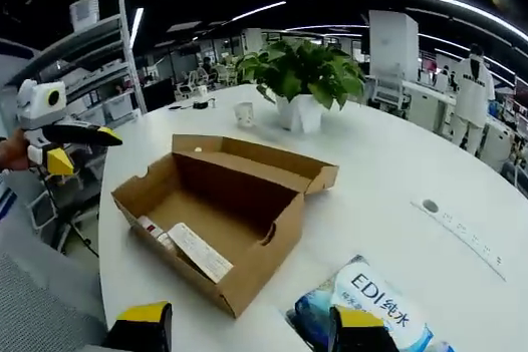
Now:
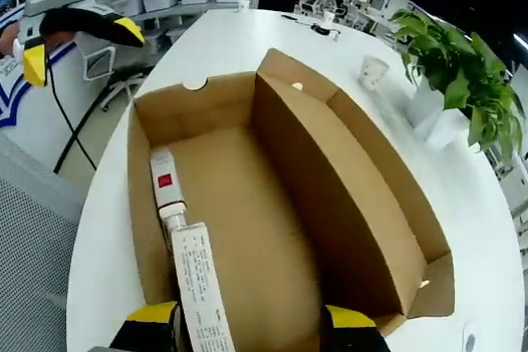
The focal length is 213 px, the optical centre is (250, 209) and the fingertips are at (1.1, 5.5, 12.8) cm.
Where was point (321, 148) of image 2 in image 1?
[229, 168]
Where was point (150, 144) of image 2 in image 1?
[135, 217]
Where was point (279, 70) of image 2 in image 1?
[183, 145]
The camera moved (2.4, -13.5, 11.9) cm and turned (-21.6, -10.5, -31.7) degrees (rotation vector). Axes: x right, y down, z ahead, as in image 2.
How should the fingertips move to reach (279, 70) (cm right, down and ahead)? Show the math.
Same point in image 1: (183, 145)
Lens distortion: too large to triangulate
Depth ≈ 23.0 cm
Right of the camera ≈ 3.8 cm
Down from the camera ≈ -18.0 cm
From the fingertips = (right, down, depth) − fingertips = (3.8, -18.0, 23.0) − (1.1, 5.5, 12.8) = (2.7, -23.5, 10.2) cm
Would closing now pinch that exact spot? no
